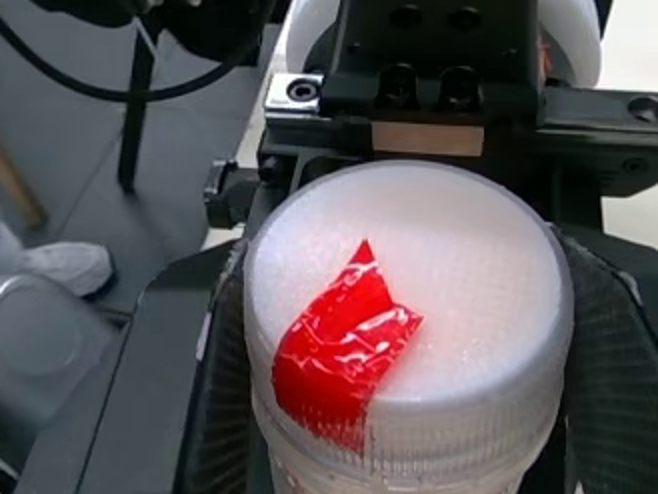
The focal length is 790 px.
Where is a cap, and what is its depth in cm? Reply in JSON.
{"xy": [459, 417], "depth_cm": 7.4}
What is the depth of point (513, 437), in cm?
8.0
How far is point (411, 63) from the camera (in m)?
0.129
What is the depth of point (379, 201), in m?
0.099
